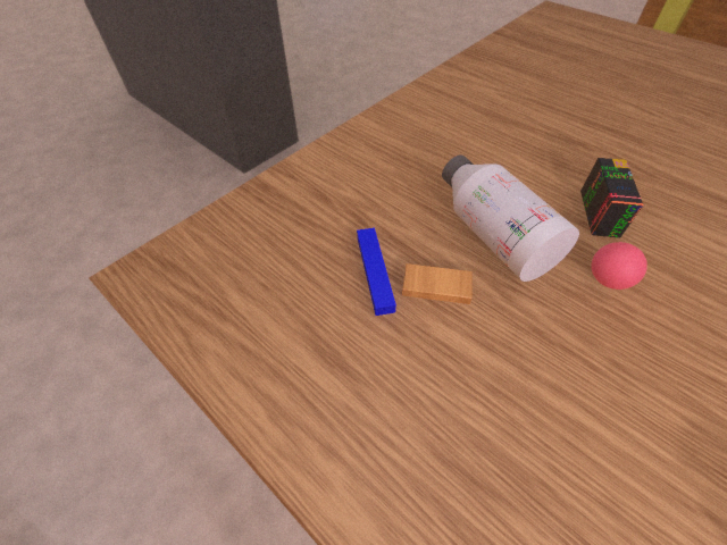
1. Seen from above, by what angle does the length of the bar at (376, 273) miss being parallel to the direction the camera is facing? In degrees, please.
10 deg
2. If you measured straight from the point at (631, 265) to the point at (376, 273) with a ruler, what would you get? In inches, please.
8.0 inches
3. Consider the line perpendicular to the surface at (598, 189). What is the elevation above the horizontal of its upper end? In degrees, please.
0 deg
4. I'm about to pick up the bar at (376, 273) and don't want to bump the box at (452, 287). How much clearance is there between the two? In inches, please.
0.4 inches
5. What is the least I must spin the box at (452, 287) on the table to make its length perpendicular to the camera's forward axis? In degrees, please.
9 deg
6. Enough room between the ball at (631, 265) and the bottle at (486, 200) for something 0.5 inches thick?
yes
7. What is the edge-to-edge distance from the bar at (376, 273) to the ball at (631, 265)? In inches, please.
6.7 inches
